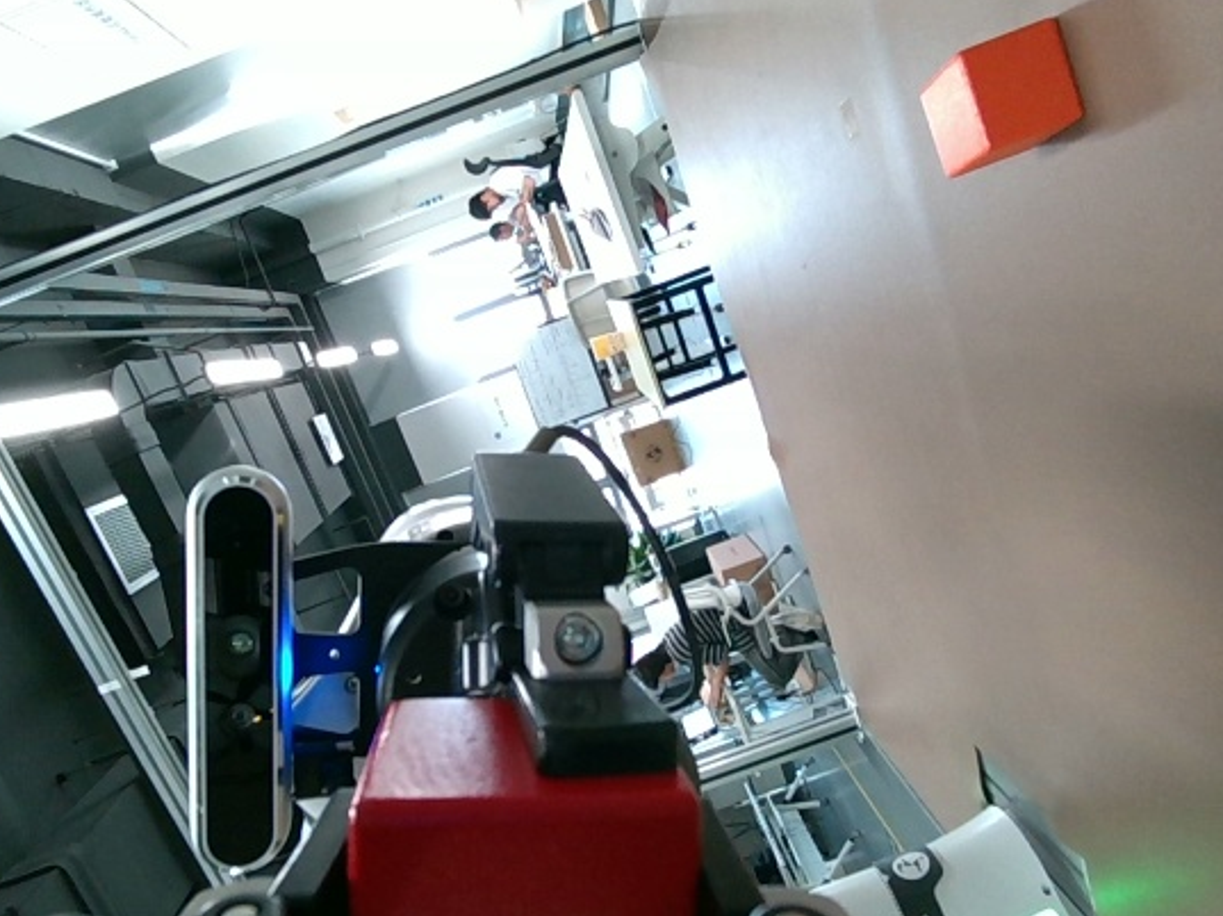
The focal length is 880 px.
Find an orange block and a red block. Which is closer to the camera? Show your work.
Orange block: pixel (1003, 94), depth: about 40.6 cm
Red block: pixel (522, 901), depth: about 12.7 cm
Depths: 12.7 < 40.6
Closer: red block
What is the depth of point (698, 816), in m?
0.130
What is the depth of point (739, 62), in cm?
87.7
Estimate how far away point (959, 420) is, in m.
0.674
